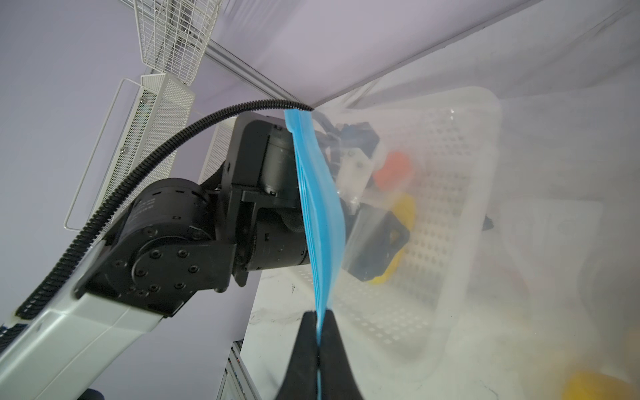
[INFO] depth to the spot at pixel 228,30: 54.4 centimetres
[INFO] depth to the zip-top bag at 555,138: 23.8 centimetres
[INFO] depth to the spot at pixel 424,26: 38.7 centimetres
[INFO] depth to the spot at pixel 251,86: 68.6 centimetres
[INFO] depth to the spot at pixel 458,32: 37.7 centimetres
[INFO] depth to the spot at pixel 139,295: 13.9 centimetres
